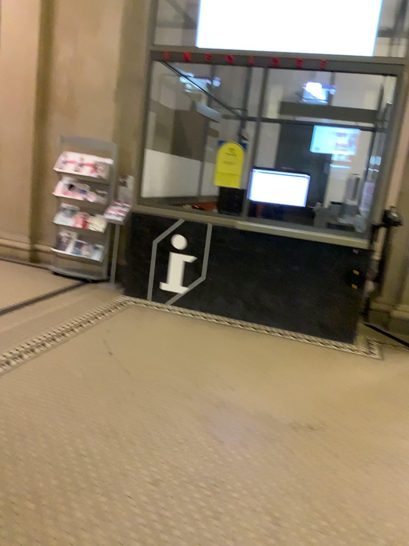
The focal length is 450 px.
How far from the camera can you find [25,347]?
130 inches

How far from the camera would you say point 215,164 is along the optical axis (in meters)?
4.51

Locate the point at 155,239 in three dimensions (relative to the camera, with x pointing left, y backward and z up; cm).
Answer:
(50, -470, 29)

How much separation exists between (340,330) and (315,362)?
65 cm

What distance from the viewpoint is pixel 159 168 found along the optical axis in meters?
4.97

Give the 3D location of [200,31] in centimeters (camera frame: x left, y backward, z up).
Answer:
(4, -467, 243)

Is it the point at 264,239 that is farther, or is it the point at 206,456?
the point at 264,239

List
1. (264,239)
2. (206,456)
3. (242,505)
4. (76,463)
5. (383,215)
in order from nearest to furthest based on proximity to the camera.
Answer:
(242,505), (76,463), (206,456), (383,215), (264,239)

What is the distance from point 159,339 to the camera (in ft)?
12.5

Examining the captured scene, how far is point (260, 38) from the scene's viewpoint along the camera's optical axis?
448cm

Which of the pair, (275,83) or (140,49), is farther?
(140,49)

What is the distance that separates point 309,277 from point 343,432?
1.82m

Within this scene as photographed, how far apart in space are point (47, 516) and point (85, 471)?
0.30m

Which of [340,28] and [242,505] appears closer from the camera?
[242,505]

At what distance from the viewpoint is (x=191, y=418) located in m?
2.62

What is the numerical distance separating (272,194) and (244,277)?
2.85 feet

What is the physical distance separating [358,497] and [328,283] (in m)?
2.32

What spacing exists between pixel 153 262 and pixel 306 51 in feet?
8.44

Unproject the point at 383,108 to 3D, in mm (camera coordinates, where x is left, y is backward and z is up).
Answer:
(-1566, -3934, 1377)

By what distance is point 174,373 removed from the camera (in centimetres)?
319

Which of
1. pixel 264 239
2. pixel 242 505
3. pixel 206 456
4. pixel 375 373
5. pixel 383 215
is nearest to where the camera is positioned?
pixel 242 505

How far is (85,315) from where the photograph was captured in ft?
13.5

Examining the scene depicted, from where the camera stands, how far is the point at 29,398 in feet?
8.58
